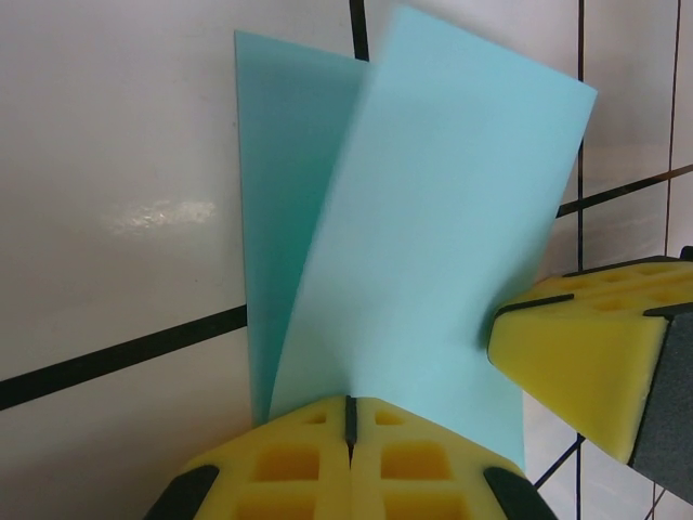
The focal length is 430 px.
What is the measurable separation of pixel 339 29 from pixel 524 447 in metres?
0.145

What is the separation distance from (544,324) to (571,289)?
0.027 m

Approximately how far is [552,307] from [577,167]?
0.065 meters

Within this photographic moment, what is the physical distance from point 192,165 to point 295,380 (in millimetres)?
45

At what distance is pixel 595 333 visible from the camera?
98 millimetres

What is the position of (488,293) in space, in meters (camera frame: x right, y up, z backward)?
(0.042, -0.009, -0.124)

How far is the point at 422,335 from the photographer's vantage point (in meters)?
0.108

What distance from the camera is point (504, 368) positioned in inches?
4.63

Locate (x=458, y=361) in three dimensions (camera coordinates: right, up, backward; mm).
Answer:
(32, -27, -119)

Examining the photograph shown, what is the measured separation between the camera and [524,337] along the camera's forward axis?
113 millimetres

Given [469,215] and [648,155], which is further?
[648,155]

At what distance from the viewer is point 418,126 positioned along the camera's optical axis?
3.89 inches

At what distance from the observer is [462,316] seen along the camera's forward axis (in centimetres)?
11.8

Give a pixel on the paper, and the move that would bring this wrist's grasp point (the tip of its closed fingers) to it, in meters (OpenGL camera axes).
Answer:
(433, 206), offset (0.020, 0.048, -0.011)

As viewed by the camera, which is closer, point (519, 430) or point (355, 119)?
point (355, 119)

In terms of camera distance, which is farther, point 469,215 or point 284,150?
point 469,215

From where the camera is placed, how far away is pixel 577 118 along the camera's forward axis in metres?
0.144

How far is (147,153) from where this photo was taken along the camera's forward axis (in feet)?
0.213
